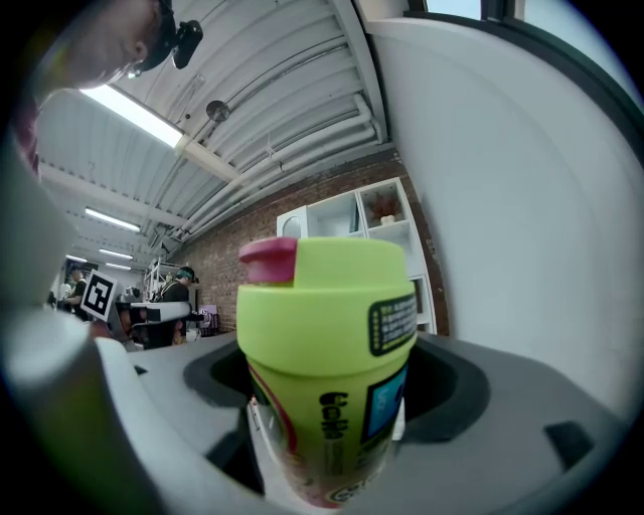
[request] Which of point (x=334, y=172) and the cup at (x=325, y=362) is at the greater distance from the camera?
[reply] Point (x=334, y=172).
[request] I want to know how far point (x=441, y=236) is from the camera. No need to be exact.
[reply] 3 feet.
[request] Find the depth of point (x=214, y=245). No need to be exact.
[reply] 8 feet.
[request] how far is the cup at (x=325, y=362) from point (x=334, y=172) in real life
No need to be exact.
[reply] 6 feet.
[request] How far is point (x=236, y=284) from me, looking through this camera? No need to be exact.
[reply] 6 feet.
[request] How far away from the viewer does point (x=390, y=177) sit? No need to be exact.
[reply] 4 feet.
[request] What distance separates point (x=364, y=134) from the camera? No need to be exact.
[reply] 4 feet.
